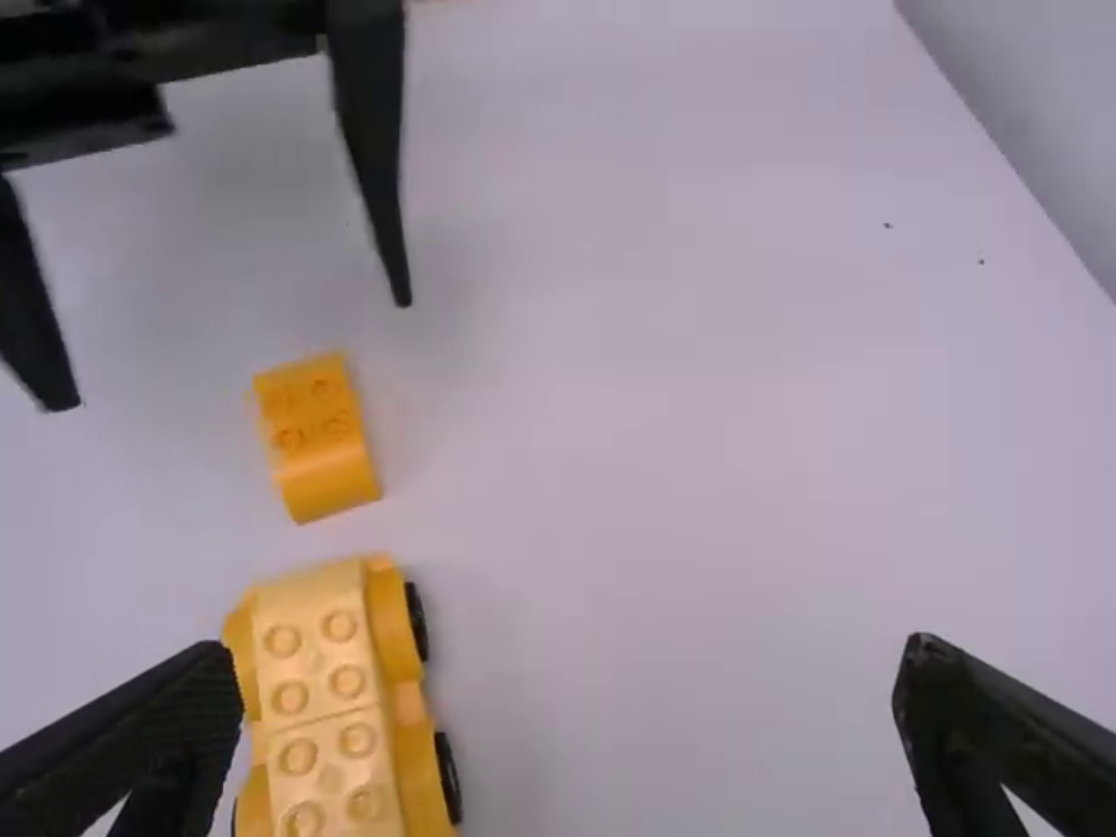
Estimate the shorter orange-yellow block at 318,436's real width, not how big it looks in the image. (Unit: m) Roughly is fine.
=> 0.03 metres.
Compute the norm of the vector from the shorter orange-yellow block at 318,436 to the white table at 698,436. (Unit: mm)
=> 144 millimetres.
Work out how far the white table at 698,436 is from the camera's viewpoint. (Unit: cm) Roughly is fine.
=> 27 centimetres.
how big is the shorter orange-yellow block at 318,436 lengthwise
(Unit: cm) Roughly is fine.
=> 6 centimetres.
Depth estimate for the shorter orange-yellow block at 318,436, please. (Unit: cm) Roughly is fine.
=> 24 centimetres.
